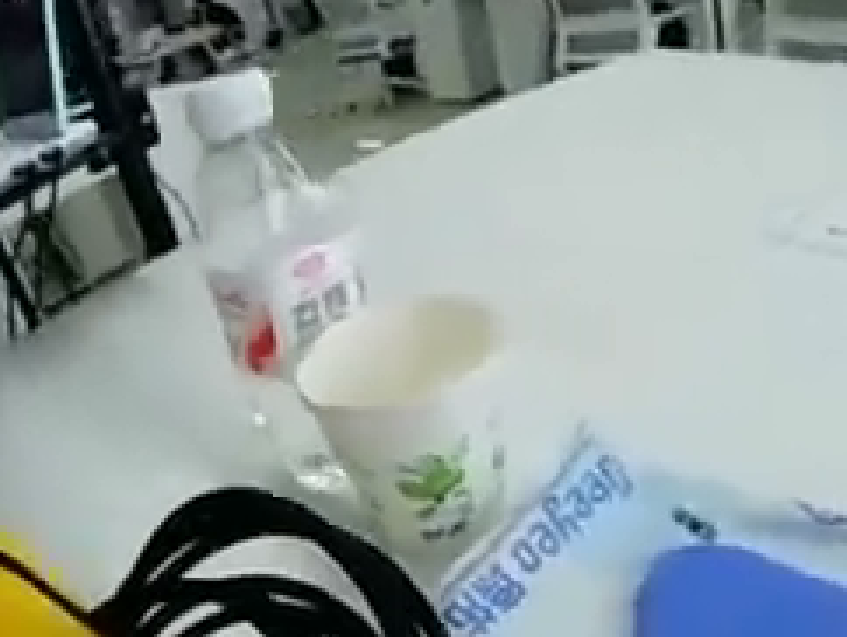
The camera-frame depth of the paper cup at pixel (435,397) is 8.9 inches.
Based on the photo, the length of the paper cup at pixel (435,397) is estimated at 3.5 inches.
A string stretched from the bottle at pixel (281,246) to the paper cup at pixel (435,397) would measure 3.3 inches.
